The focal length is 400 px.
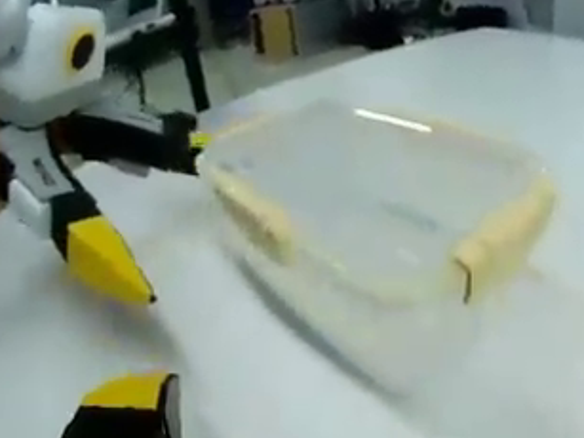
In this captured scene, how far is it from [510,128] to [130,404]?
0.39 meters

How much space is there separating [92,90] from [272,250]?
17.5 cm

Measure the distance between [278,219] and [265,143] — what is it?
97mm

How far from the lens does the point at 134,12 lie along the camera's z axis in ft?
2.25

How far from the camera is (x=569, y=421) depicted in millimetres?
119

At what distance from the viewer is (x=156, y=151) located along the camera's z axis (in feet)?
0.91

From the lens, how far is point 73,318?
244 mm

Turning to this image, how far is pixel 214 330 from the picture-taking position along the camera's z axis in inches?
8.47

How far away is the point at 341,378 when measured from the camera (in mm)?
172

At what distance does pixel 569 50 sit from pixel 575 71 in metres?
0.20

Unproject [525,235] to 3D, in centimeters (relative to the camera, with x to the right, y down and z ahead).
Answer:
(8.3, 0.7, 12.8)

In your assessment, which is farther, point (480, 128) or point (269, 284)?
point (480, 128)

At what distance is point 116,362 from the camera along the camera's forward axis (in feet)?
0.68

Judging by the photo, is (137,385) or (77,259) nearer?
(137,385)

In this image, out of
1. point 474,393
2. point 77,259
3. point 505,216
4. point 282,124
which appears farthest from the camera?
point 282,124

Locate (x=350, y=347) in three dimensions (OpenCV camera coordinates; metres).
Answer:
(0.025, 0.058, 0.174)

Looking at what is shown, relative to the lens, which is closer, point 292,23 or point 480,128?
point 480,128

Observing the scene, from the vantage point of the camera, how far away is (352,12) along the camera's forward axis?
187.76 inches

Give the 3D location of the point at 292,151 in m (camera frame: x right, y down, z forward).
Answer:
(0.000, -0.042, 0.250)

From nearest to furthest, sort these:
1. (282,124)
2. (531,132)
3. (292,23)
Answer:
1. (282,124)
2. (531,132)
3. (292,23)

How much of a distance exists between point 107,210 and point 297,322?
258 millimetres

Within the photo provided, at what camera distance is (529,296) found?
0.590 feet

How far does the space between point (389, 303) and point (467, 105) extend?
1.255 ft
